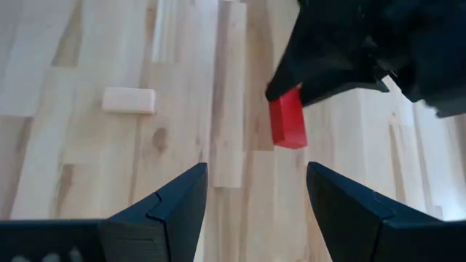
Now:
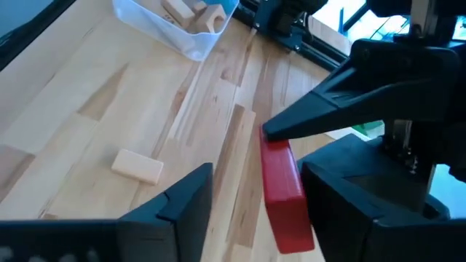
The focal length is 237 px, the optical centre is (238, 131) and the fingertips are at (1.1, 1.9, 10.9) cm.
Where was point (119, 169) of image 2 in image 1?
[112, 109]
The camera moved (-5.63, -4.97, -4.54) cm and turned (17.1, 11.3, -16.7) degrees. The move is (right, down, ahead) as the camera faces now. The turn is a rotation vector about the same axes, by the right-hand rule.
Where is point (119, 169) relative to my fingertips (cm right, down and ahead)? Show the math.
In image 1: (112, 109)
Lens distortion: small
With the camera's turn undone = (112, 109) rotated by (-17.1, -11.3, 16.7) degrees = (49, 134)
Disparity in x = 49 - 119 = -70 px
Pixels from centre = 49 - 238 = -189 px
Depth = (focal length * move right - pixels from centre * move ahead) / disparity = (237 * (-5.63) - (-189) * (-4.54)) / (-70) = (-1334.31 - 858.06) / (-70) = -2192.37 / (-70) = 31.3 cm
Right of the camera = (x - centre x) * depth / focal length = (119 - 238) * 31.3 / 237 = -15.7 cm
Down from the camera = (y - centre y) * depth / focal length = (169 - 131) * 31.3 / 237 = 5.0 cm
From the fingertips = (right, down, depth) - fingertips = (-15.7, 5.0, 31.3) - (1.1, 1.9, 10.9) = (-16.8, 3.1, 20.4) cm
Would closing now pinch that exact spot? no
